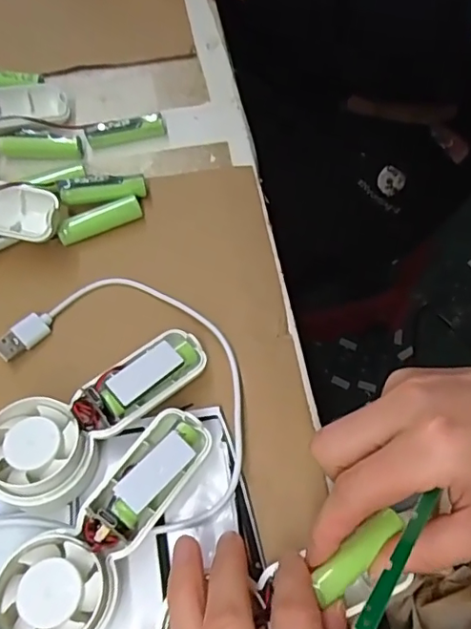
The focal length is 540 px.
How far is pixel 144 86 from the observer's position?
1.270 ft

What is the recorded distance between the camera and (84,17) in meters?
0.44

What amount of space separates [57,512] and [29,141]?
229mm

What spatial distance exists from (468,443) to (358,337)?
88.8 cm

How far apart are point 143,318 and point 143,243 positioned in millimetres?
50

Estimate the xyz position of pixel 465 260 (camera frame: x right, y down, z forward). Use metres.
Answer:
(0.496, -0.117, 1.134)

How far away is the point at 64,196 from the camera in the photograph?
0.32 m

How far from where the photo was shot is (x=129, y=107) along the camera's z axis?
1.254 feet

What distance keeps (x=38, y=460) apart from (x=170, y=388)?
0.07m

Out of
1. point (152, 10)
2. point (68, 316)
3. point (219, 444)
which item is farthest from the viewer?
point (152, 10)

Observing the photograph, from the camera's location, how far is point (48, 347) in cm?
29.6

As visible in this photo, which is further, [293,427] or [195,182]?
[195,182]

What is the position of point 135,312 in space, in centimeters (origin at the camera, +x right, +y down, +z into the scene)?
(-5.6, -0.1, 30.5)

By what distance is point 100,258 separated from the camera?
318mm

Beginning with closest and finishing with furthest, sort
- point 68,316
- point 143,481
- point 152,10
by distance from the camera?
point 143,481, point 68,316, point 152,10

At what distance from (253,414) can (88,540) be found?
0.10 m

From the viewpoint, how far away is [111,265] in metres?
0.32

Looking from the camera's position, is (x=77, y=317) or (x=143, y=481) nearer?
(x=143, y=481)

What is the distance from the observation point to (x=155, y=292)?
1.012ft

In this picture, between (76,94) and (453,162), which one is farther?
(453,162)

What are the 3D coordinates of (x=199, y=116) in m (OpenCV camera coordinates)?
(-0.024, -0.136, 0.371)

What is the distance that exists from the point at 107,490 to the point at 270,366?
10.3 centimetres

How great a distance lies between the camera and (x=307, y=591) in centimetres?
19.7
